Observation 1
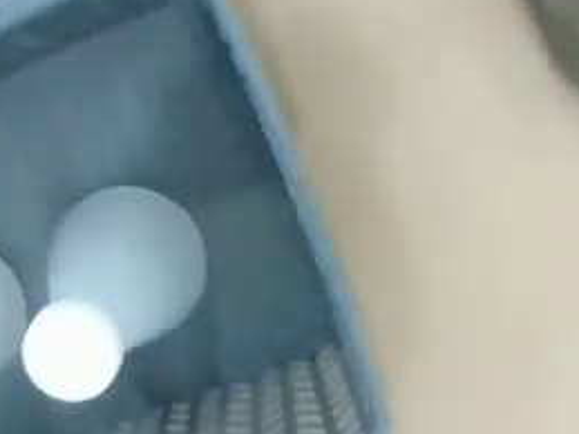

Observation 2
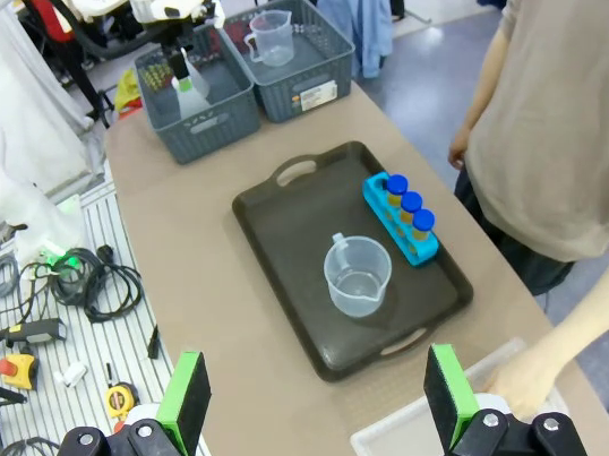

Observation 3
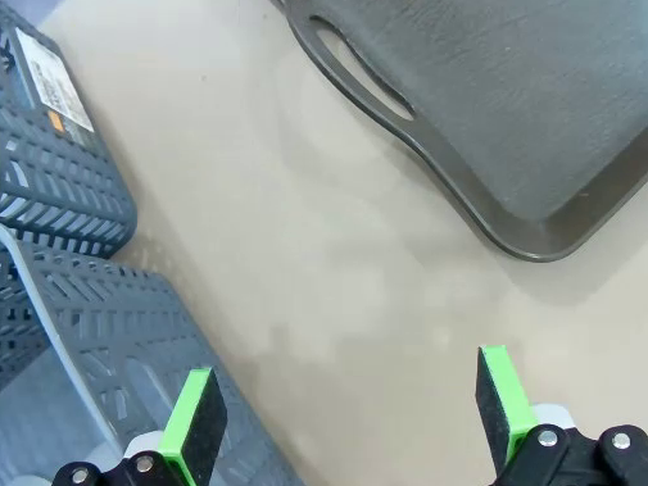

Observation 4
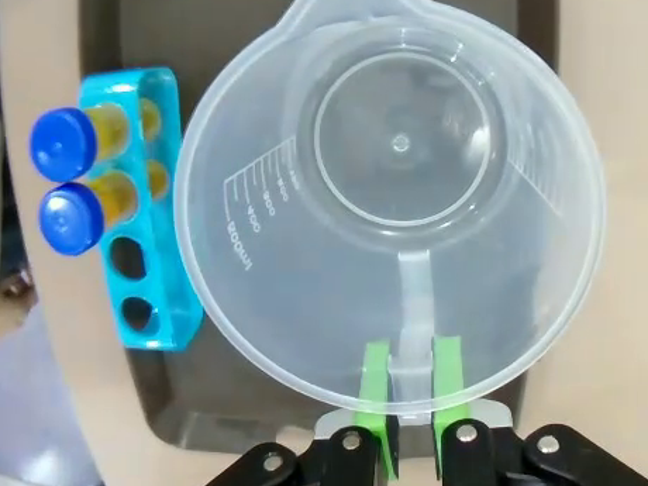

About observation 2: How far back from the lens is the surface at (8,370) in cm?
72.8 centimeters

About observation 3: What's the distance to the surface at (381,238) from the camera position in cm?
24.8 centimeters

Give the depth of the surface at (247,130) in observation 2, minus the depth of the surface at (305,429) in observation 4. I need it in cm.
47.3 centimeters

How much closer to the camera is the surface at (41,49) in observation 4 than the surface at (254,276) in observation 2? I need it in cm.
40.8 centimeters

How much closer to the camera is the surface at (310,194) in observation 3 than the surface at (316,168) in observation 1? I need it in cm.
17.8 centimeters

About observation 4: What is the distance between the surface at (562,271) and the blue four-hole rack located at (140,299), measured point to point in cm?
25.8 centimeters

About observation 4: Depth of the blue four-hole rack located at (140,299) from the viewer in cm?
30.4 centimeters

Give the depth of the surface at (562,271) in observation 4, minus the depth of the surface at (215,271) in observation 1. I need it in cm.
-32.6 centimeters

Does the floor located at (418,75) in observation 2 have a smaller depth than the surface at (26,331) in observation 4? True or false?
false

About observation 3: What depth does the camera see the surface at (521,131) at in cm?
23.3 centimeters

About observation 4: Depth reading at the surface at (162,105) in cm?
29.0 centimeters

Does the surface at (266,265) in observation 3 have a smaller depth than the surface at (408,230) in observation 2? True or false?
true

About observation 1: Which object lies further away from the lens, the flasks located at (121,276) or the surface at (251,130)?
the surface at (251,130)

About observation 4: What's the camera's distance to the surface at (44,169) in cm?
21.3 centimeters

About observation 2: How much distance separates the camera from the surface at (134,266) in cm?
91.5 centimeters

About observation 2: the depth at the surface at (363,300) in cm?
56.9 centimeters

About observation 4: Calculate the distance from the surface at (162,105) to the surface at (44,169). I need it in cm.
9.6 centimeters

